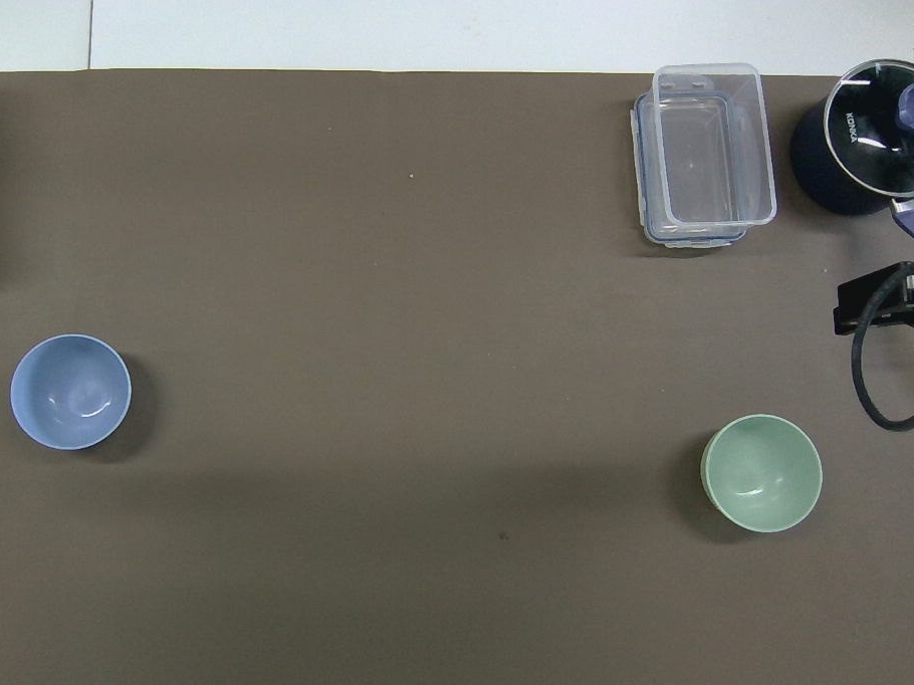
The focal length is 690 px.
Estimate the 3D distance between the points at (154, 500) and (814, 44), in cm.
103.6
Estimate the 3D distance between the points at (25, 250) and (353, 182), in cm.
42.7
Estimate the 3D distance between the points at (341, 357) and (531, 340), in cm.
23.8
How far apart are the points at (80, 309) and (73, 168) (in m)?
0.19
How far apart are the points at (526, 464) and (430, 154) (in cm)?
41.3
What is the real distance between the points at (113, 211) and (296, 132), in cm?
25.6
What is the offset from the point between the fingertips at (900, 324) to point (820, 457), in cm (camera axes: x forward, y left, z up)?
29.6, -13.1, -14.1
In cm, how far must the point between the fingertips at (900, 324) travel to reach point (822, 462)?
36.0
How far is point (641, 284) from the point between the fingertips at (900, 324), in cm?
36.7
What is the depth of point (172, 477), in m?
0.84
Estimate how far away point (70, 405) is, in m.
0.84
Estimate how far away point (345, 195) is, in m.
0.89
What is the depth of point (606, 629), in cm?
82.0
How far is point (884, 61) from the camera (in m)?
0.90
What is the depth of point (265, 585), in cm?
83.1
